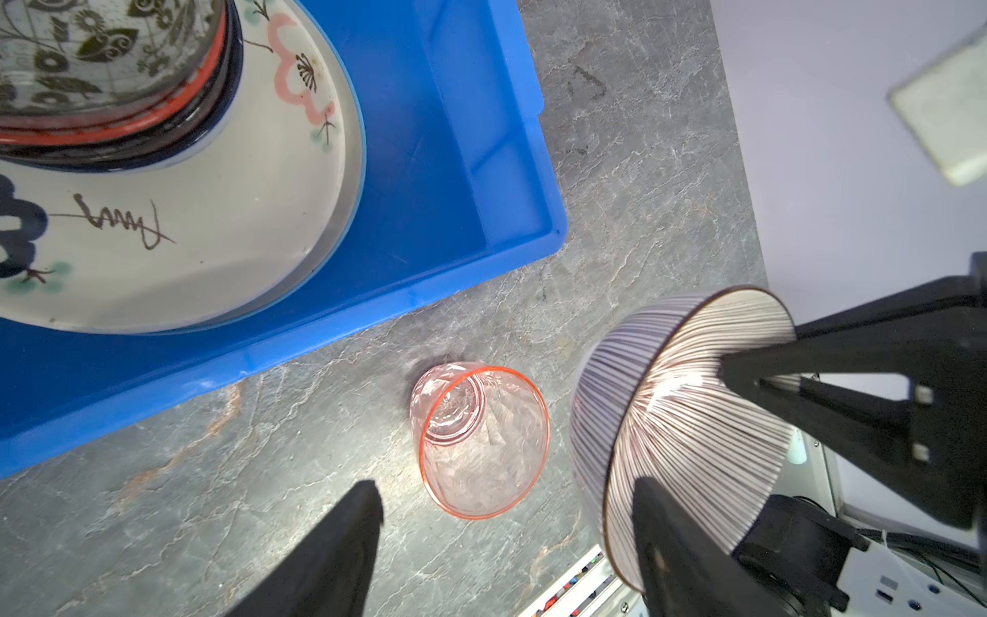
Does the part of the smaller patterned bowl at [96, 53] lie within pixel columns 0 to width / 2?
yes
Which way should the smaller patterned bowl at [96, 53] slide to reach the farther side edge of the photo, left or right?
right
